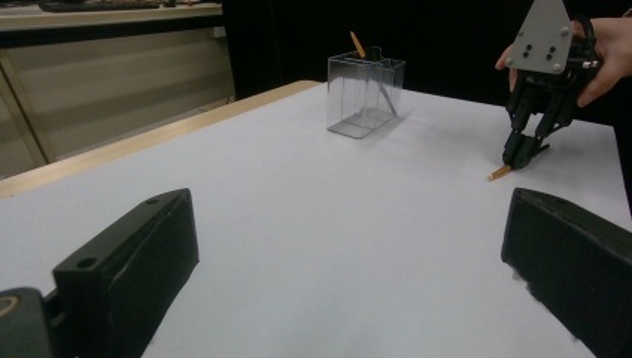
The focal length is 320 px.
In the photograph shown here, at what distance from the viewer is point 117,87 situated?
1408mm

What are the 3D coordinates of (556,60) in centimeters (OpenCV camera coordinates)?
(22.7, -11.3, 30.4)

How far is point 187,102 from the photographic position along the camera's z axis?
67.86 inches

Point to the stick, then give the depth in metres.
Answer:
[500,173], 0.367 metres

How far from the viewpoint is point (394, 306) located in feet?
0.715

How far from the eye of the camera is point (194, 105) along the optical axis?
1.765 m

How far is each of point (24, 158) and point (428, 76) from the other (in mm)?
1494

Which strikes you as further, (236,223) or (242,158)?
(242,158)

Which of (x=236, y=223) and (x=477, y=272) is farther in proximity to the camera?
(x=236, y=223)

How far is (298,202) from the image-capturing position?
321 mm

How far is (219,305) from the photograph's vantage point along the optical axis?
218 millimetres

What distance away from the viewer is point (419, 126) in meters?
0.493

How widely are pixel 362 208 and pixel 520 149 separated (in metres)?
0.214

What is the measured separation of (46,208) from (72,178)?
5.6cm

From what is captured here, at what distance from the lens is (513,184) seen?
1.158ft

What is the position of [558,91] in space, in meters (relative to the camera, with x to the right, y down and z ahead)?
(0.260, -0.094, 0.345)

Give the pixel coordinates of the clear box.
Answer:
(361, 96)

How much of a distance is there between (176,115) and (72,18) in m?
0.615

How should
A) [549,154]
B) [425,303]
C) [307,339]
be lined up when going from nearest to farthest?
1. [307,339]
2. [425,303]
3. [549,154]
